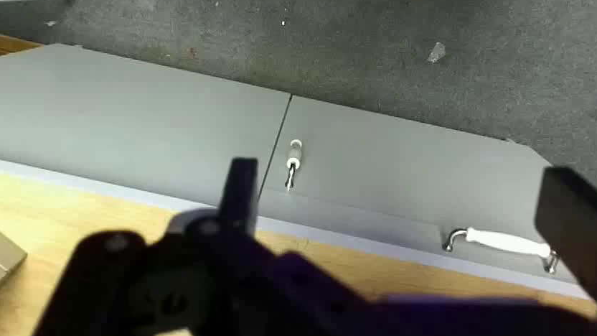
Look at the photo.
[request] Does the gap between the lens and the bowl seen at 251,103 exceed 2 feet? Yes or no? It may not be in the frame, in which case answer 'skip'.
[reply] skip
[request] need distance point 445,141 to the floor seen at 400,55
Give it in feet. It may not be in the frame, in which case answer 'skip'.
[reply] My estimate is 1.0 feet.
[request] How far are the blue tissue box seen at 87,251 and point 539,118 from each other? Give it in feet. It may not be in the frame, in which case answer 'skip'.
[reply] skip
